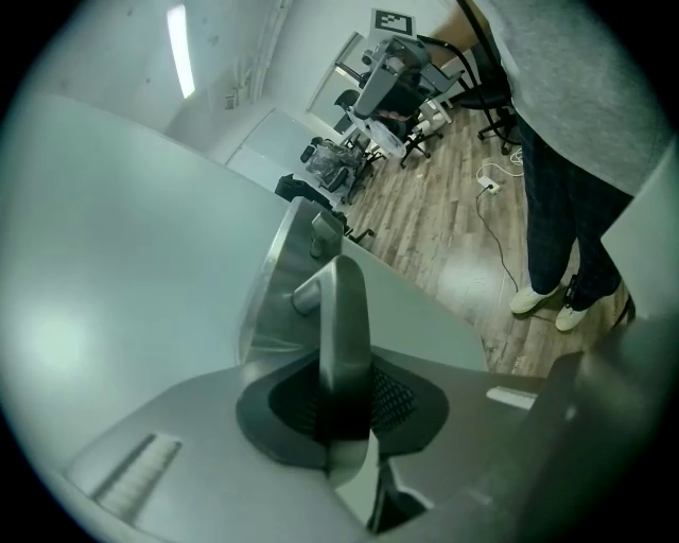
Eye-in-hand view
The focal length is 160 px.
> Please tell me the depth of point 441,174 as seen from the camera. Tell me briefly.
Somewhere near 1.27 m.
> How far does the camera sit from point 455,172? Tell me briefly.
Roughly 1.14 m.
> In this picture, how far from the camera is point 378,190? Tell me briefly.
Approximately 2.15 m.
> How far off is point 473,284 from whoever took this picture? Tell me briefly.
Around 0.78 m.
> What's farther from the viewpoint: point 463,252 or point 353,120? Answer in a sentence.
That's point 353,120.
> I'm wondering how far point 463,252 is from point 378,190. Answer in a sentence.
They're about 1.64 m apart.
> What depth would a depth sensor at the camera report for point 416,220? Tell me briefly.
Somewhere near 1.35 m.
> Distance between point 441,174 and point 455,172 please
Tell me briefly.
Somewhere around 0.15 m.
